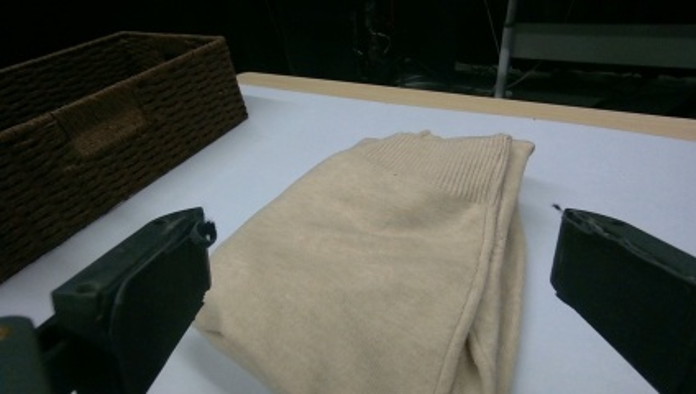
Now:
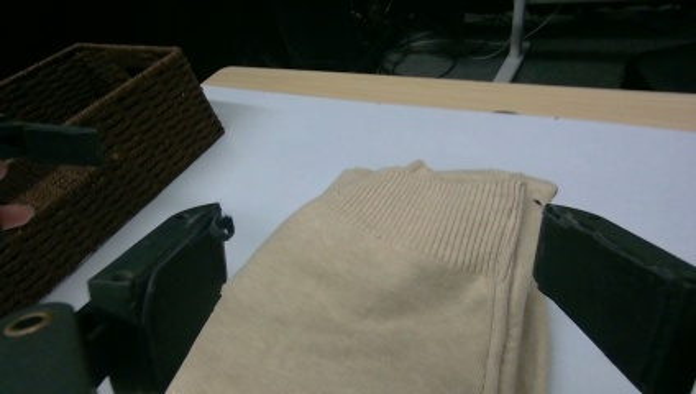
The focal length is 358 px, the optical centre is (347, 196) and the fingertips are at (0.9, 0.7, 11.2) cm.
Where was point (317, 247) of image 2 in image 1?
[345, 179]
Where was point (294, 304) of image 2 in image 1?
[325, 217]
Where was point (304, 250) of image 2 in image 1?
[333, 182]
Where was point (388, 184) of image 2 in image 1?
[401, 143]
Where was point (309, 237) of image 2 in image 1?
[338, 173]
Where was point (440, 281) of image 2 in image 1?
[444, 206]
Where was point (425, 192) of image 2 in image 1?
[432, 148]
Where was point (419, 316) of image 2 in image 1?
[426, 230]
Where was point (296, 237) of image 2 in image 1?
[327, 173]
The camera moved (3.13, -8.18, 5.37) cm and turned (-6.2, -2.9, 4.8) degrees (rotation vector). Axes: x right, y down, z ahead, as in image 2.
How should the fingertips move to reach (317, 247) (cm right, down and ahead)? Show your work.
In image 1: (345, 179)
Lens distortion: small
Without the rotation = (345, 179) rotated by (6.2, 2.9, -4.8) degrees = (360, 139)
Parallax in y = 139 - 247 = -108 px
Pixels from centre = 139 - 196 = -57 px
Depth = (focal length * move down - pixels from centre * move ahead) / parallax = (358 * (-8.18) - (-57) * 5.37) / (-108) = (-2928.44 - (-306.09)) / (-108) = -2622.35 / (-108) = 24.3 cm
Right of the camera = (x - centre x) * depth / focal length = (317 - 347) * 24.3 / 358 = -2.0 cm
Down from the camera = (y - centre y) * depth / focal length = (247 - 196) * 24.3 / 358 = 3.5 cm
From the fingertips = (right, down, depth) - fingertips = (-2.0, 3.5, 24.3) - (0.9, 0.7, 11.2) = (-2.9, 2.8, 13.1) cm
Between the fingers? no
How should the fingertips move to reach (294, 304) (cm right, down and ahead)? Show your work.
In image 1: (325, 217)
Lens distortion: small
Without the rotation = (325, 217) rotated by (6.2, 2.9, -4.8) degrees = (343, 179)
Parallax in y = 179 - 304 = -125 px
Pixels from centre = 179 - 196 = -17 px
Depth = (focal length * move down - pixels from centre * move ahead) / parallax = (358 * (-8.18) - (-17) * 5.37) / (-125) = (-2928.44 - (-91.29)) / (-125) = -2837.15 / (-125) = 22.7 cm
Right of the camera = (x - centre x) * depth / focal length = (294 - 347) * 22.7 / 358 = -3.4 cm
Down from the camera = (y - centre y) * depth / focal length = (304 - 196) * 22.7 / 358 = 6.8 cm
From the fingertips = (right, down, depth) - fingertips = (-3.4, 6.8, 22.7) - (0.9, 0.7, 11.2) = (-4.3, 6.1, 11.5) cm
Between the fingers? no
